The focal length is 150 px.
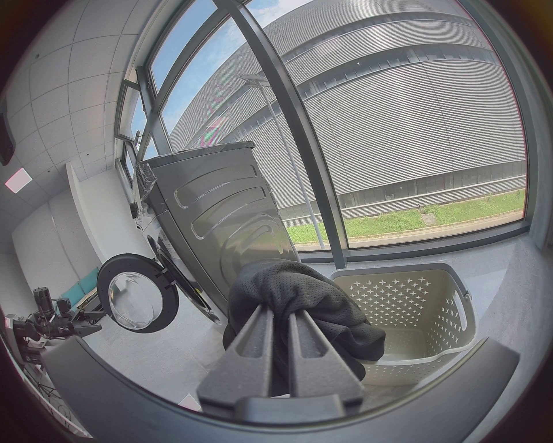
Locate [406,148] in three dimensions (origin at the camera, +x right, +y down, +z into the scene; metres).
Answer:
(0.635, -0.357, 0.542)

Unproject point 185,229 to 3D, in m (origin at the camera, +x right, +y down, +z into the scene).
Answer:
(-0.205, 0.020, 0.303)

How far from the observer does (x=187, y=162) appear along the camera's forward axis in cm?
32.1

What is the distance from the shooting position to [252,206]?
0.479 meters

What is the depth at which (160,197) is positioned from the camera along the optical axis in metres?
0.268

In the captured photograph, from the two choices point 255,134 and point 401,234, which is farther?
point 255,134

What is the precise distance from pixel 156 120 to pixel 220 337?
7.449ft

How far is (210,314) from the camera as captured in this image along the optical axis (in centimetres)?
51.8

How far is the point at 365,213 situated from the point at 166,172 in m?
0.931

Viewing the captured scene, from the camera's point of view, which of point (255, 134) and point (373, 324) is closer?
point (373, 324)

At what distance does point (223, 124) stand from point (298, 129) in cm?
67.7

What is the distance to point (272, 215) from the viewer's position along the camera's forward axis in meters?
0.557

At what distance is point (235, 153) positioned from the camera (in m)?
0.450

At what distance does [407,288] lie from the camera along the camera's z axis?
336 mm

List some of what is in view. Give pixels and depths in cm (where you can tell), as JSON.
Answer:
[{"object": "basket", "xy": [414, 300]}, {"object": "garment", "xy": [310, 295], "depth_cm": 8.2}]

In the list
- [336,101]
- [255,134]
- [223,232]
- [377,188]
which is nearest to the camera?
[223,232]

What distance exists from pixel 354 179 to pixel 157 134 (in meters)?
2.042

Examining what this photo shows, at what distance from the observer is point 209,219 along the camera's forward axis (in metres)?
0.356
